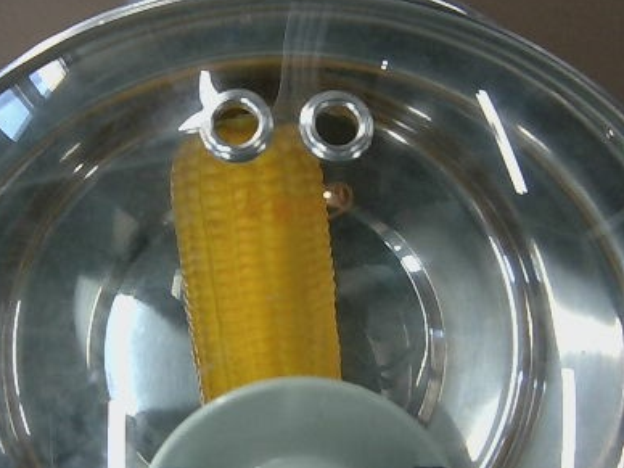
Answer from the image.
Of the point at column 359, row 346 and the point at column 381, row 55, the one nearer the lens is the point at column 381, row 55.
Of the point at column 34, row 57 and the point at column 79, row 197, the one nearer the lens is the point at column 34, row 57.
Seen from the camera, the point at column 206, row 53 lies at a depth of twenty centimetres.
